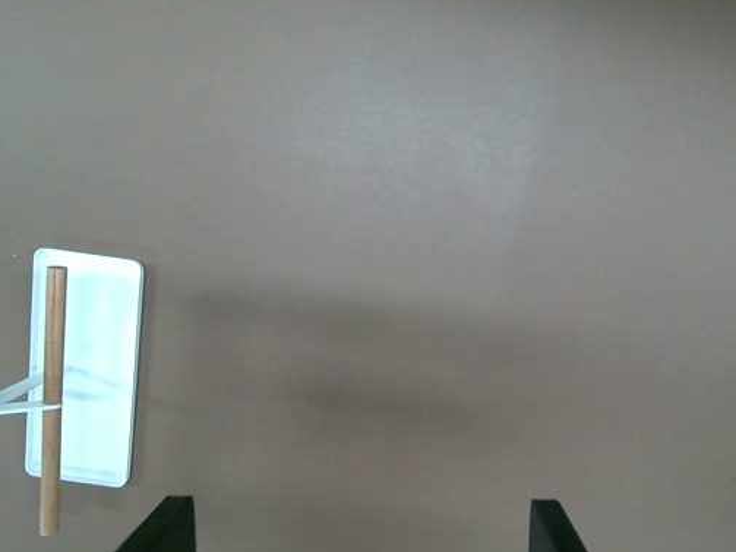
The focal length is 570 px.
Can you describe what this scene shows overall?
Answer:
A plain grey-brown surface fills most of the view, with soft shadows across it. On the left is a white rectangular piece with rounded corners, with a wooden rod and thin white arms above it. Two dark gripper fingers poke in at the bottom edge.
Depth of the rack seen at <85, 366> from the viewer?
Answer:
That's 57.9 centimeters.
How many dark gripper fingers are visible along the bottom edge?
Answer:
There are two.
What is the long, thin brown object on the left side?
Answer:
It is a wooden rod.
